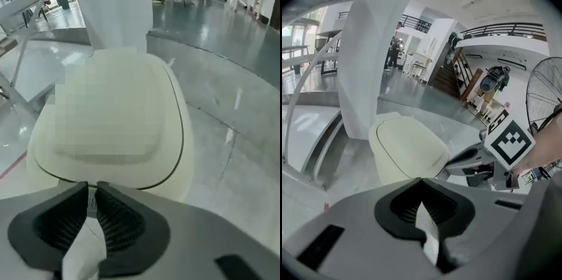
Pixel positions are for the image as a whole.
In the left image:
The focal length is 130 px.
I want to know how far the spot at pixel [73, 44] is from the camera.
28.1 inches
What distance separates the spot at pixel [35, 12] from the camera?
8.1 inches
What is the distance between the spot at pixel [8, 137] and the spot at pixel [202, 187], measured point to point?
47.2 inches
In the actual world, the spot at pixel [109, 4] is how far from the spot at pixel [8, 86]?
20.4 inches
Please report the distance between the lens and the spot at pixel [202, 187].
21.9 inches
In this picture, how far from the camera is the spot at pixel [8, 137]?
22.6 inches
